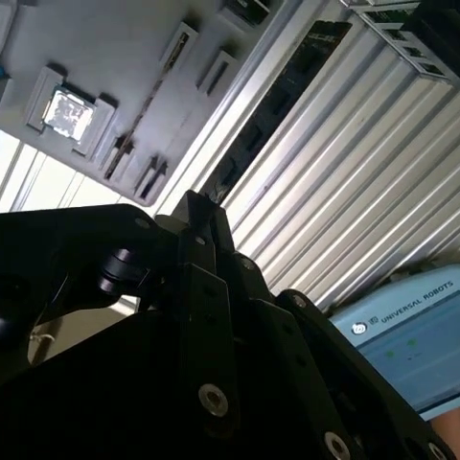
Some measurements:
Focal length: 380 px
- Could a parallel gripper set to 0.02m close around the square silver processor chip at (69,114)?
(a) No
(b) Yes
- (a)
